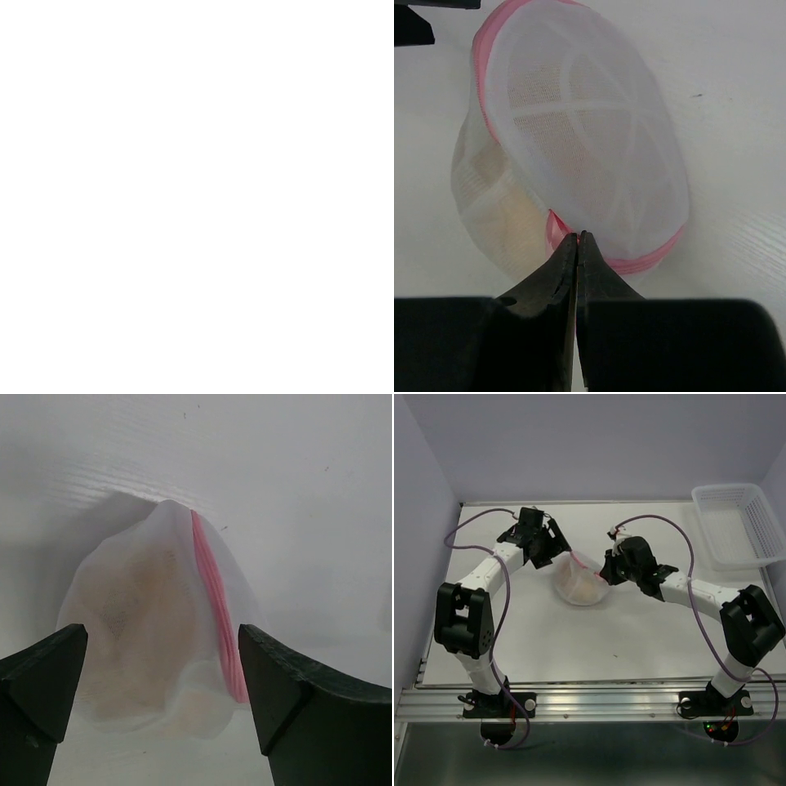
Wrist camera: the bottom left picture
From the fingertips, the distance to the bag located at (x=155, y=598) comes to 0.10 m.
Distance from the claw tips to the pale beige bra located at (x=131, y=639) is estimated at 0.10 m.
